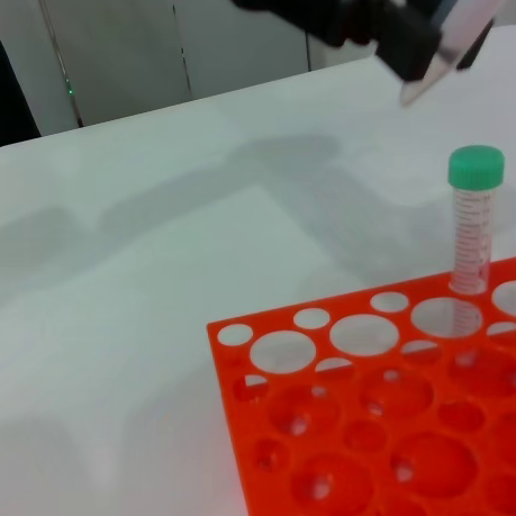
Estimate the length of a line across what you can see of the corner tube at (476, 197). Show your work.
Real size ≈ 6.7 cm
Edges: (476, 145), (476, 293)
Apparent size = 293 - 145 = 148 px
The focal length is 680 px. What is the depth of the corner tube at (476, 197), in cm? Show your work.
Depth = focal length × real size / apparent size = 680 × 6.7 / 148 = 30.8 cm
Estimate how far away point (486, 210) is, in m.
0.28
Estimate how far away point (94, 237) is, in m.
0.54
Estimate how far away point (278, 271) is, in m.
0.46
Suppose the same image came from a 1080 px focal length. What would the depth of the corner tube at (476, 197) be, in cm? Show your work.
Depth = focal length × real size / apparent size = 1080 × 6.7 / 148 = 48.9 cm
